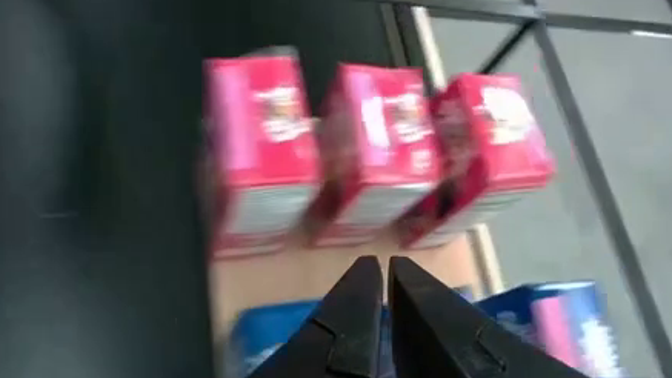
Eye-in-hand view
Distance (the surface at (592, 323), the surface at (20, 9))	469 mm
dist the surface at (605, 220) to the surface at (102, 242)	1617 mm
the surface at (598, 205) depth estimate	1615 mm
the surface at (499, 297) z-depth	271 mm
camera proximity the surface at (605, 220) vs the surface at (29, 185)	The surface at (29, 185)
